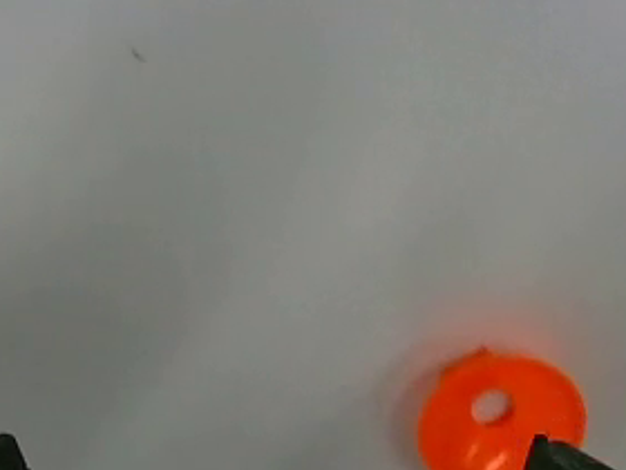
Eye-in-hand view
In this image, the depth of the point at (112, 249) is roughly 23.6 centimeters.
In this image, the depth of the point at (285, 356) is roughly 24.9 centimeters.
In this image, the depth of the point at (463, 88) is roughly 22.4 centimeters.
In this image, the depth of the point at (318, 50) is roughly 22.0 centimeters.
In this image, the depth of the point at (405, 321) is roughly 24.7 centimeters.
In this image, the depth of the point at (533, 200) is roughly 23.5 centimeters.
